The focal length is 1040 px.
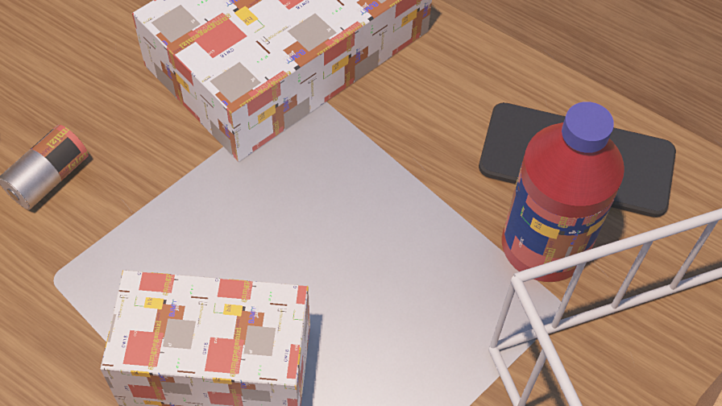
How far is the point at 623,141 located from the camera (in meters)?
0.825

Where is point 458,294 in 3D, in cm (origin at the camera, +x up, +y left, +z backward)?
(-6.7, -7.1, -76.1)

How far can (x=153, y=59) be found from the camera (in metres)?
0.832

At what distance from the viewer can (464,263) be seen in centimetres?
77.5

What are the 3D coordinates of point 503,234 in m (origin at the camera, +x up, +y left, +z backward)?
(-0.024, -0.106, -0.779)

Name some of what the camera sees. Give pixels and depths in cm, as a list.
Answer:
- box (206, 341): 66.4 cm
- bottle (563, 191): 67.1 cm
- battery (43, 167): 77.4 cm

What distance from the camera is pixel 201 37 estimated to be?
2.607 ft

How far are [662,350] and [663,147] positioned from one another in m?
0.172

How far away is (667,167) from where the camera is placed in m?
0.814

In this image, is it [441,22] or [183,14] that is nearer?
[183,14]

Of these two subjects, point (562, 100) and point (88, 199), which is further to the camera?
point (562, 100)

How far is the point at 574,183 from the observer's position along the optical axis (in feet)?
2.190

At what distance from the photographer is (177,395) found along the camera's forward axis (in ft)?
2.241

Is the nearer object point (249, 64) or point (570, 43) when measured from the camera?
point (249, 64)

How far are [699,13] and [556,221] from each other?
1388 mm

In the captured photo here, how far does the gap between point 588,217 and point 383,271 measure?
16.2cm

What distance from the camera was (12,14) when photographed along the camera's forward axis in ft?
2.913

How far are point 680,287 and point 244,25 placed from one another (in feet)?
1.250
